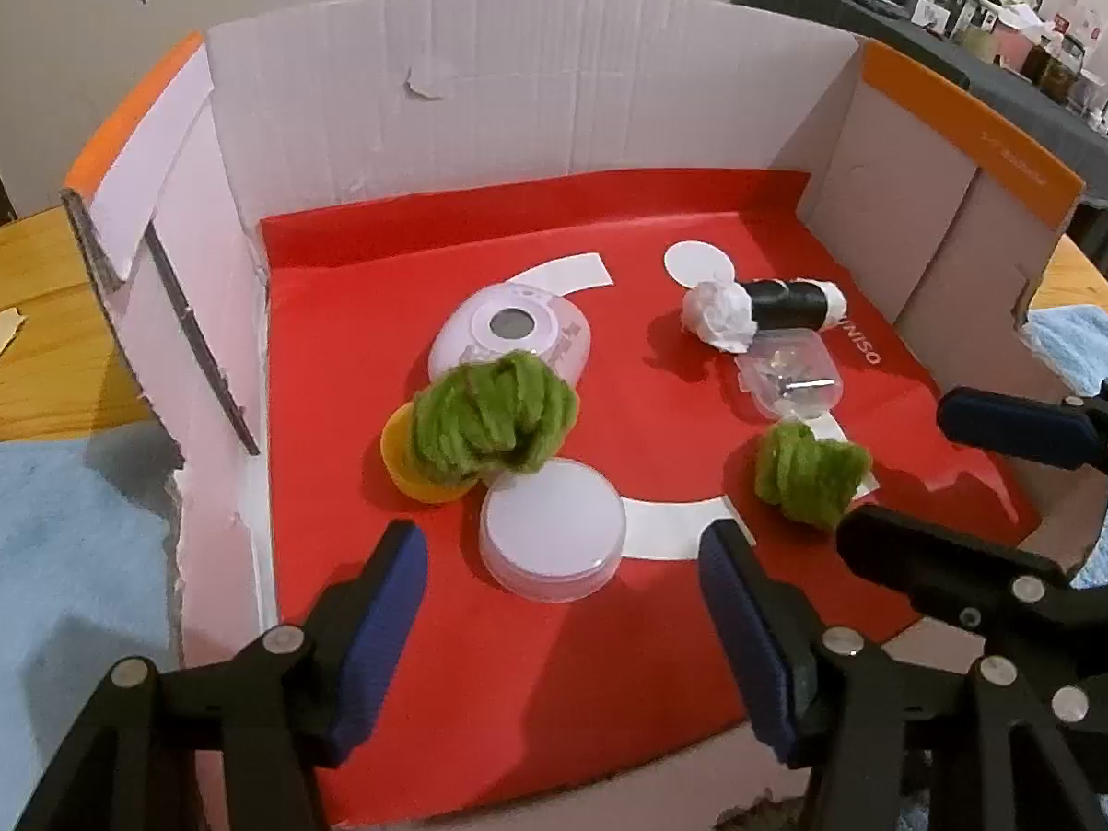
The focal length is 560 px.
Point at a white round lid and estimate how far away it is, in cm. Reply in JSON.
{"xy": [553, 531], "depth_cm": 13.9}
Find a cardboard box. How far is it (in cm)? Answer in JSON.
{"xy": [440, 90], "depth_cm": 17.7}
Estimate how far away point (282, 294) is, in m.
0.20
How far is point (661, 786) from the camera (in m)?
0.10
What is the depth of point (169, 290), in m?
0.11
